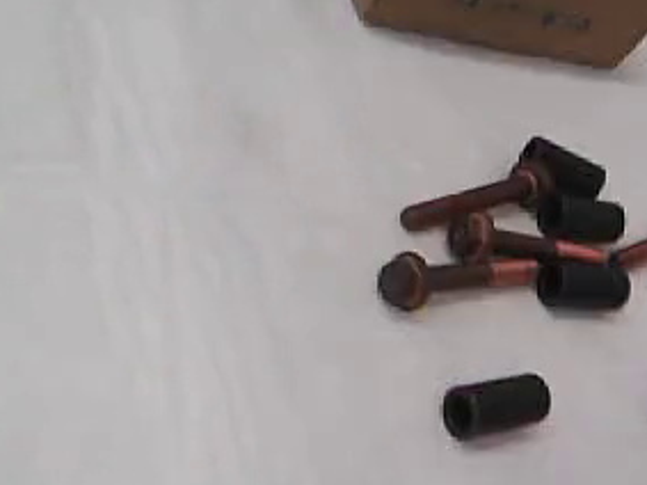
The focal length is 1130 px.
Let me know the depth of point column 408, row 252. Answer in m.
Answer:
Roughly 0.362 m from the viewpoint.
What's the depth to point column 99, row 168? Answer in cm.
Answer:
It's 33.7 cm away.
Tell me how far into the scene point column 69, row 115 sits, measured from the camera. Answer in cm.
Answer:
It's roughly 34.4 cm from the lens.
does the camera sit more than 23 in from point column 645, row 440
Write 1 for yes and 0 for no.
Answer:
0
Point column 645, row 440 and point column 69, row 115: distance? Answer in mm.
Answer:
My estimate is 214 mm.
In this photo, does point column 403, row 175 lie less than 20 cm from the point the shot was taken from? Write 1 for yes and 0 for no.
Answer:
0
